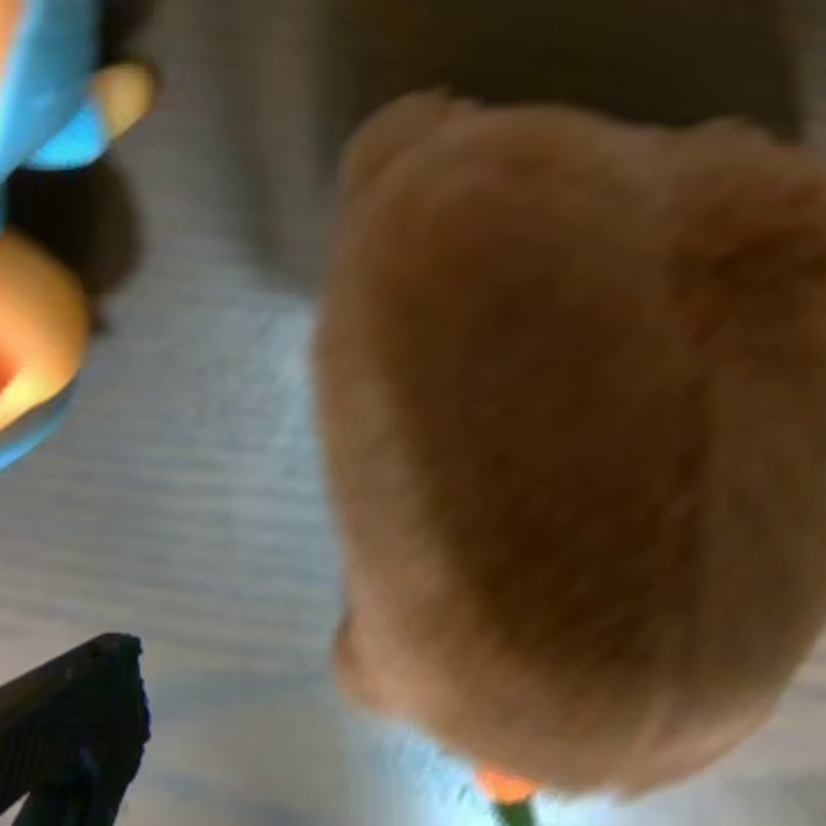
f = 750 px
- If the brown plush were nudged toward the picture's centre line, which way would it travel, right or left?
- left
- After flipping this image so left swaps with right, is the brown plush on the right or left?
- left
